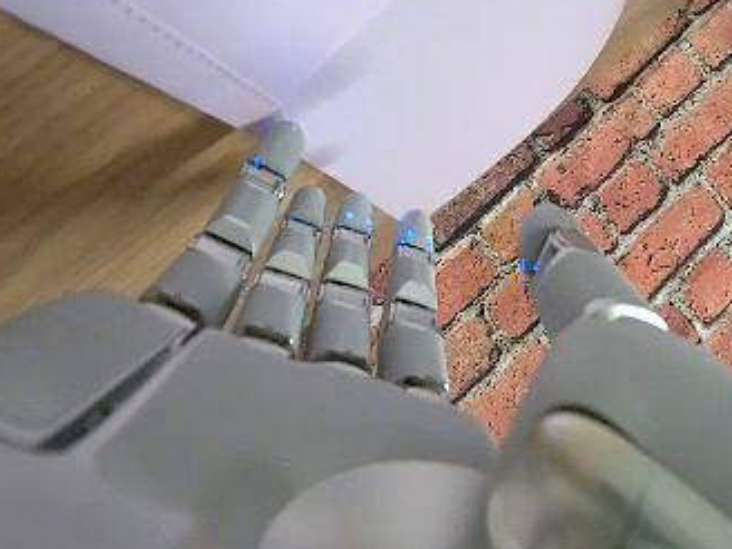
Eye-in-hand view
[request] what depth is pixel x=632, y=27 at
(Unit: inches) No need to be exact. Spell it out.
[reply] twenty-one inches
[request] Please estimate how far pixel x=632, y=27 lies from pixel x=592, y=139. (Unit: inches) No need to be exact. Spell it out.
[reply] five inches
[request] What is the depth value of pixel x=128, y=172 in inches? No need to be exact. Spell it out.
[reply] seven inches
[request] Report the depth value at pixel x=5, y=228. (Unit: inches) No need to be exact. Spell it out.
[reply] six inches
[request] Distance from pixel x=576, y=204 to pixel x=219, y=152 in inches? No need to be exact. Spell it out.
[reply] twenty-one inches
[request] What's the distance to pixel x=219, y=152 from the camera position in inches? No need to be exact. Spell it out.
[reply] eight inches
